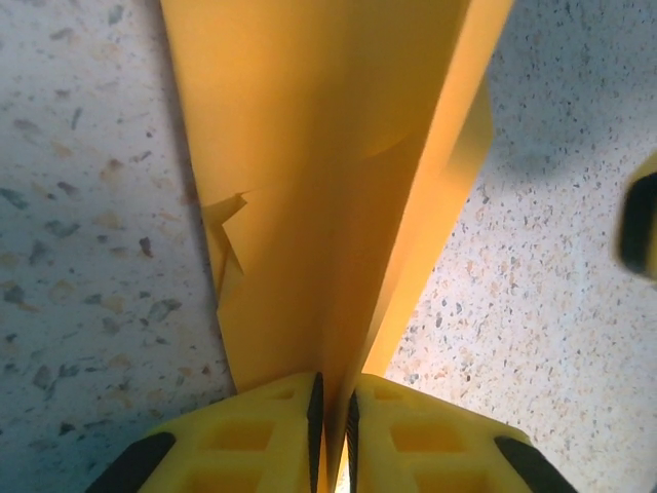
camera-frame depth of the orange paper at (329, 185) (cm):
9
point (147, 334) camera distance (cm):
7
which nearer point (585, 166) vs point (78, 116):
point (78, 116)
